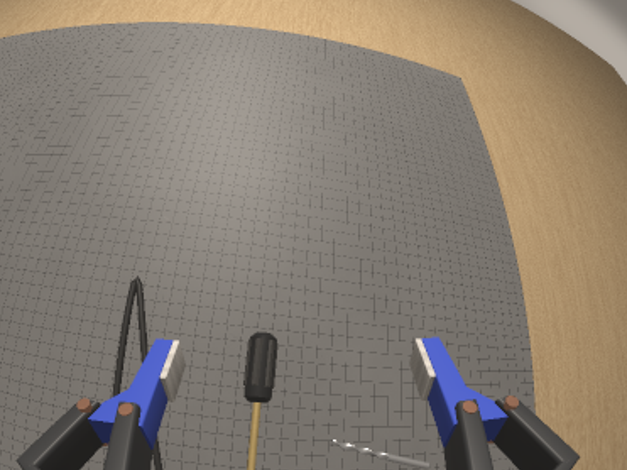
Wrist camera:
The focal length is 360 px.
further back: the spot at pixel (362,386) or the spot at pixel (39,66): The spot at pixel (39,66)
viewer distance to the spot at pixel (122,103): 32 centimeters
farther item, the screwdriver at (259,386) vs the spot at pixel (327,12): The spot at pixel (327,12)
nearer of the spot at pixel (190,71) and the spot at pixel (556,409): The spot at pixel (190,71)
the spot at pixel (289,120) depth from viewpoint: 34 centimeters
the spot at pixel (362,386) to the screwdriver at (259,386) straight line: 8 centimeters
